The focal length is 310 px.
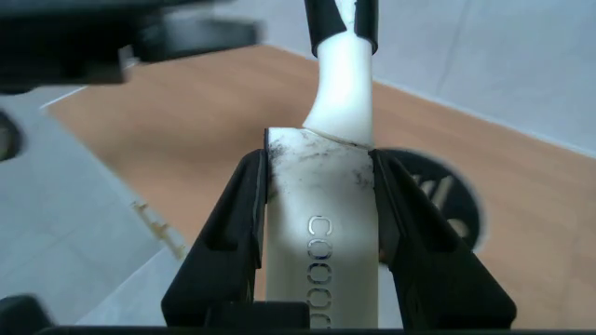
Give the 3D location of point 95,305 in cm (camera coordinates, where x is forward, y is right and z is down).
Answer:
(114.9, -76.8, 53.8)

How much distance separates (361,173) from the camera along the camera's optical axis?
14.1 cm

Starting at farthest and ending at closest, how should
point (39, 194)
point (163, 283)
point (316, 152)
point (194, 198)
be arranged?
point (163, 283)
point (39, 194)
point (194, 198)
point (316, 152)

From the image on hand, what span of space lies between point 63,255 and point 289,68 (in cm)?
92.9

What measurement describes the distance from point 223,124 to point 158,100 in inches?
9.05

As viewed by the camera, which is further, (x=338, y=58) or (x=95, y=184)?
(x=95, y=184)

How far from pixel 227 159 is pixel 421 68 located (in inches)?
18.92

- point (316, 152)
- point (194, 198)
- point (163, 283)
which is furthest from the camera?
point (163, 283)

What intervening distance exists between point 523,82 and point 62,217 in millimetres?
1242

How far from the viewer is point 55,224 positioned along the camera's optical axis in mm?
913

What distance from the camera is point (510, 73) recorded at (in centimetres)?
58.5

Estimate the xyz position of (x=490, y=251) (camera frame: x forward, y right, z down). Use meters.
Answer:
(0.453, 0.290, 0.131)

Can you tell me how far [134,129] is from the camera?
727 mm

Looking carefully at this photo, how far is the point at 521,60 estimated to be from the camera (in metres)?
0.561

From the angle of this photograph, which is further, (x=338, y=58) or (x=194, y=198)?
(x=194, y=198)

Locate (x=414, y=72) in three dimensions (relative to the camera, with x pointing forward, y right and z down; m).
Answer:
(0.710, 0.276, -0.218)

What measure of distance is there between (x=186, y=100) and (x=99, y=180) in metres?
0.433

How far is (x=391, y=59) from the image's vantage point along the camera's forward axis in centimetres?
72.7

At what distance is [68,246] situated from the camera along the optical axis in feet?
3.181

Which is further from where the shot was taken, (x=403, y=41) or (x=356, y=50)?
(x=403, y=41)

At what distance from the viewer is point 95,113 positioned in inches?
31.12

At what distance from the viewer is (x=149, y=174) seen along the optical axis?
0.619 meters

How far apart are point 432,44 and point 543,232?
1.359 feet
